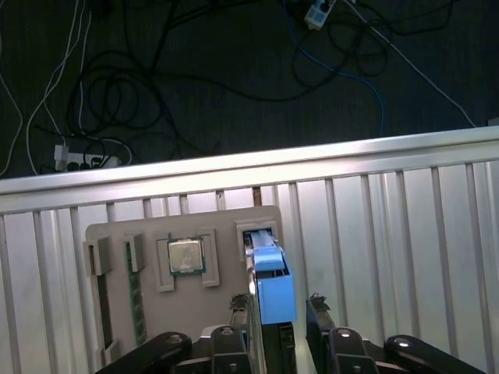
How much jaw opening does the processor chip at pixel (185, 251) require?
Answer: roughly 3.4 centimeters
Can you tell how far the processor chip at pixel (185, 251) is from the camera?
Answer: 31.3 centimeters from the camera.
